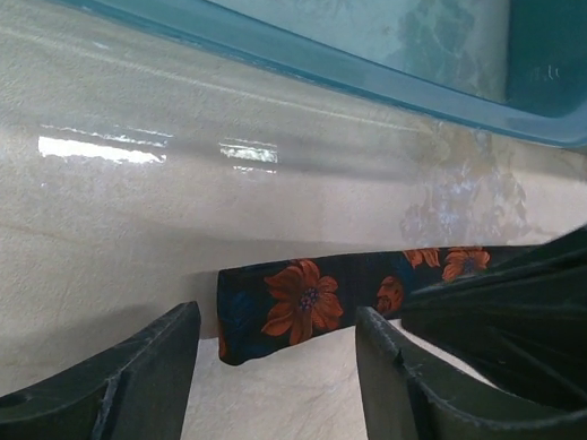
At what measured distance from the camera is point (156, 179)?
169 mm

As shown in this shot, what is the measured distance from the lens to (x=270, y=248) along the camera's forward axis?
0.196m

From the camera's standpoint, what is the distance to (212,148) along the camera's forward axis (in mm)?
181

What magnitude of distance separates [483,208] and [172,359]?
9.16 inches

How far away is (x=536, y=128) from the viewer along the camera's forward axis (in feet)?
0.565

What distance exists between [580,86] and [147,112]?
20.2 centimetres

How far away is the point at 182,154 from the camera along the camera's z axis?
174 mm

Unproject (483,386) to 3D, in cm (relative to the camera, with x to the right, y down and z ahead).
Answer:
(3.6, 3.1, 8.0)

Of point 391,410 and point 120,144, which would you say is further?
point 120,144

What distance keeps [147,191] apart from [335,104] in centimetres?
10.0

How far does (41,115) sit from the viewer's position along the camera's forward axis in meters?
0.148

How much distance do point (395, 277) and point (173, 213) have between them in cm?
11.1

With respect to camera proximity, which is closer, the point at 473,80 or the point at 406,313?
the point at 406,313

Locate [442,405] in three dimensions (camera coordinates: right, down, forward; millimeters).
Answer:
(23, 29, 67)

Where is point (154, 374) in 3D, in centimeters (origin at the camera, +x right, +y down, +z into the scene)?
(-3.2, 3.5, 9.9)

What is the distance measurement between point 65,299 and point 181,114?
3.15 inches

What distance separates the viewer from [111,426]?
0.075 meters

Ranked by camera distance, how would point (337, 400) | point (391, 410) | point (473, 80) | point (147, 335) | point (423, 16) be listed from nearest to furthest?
point (391, 410)
point (147, 335)
point (337, 400)
point (423, 16)
point (473, 80)

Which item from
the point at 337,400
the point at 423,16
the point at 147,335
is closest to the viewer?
the point at 147,335

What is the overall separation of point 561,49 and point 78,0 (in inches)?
10.24

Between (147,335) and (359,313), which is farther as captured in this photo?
(359,313)

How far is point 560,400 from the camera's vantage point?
14.2 cm

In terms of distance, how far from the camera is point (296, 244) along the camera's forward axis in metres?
0.204
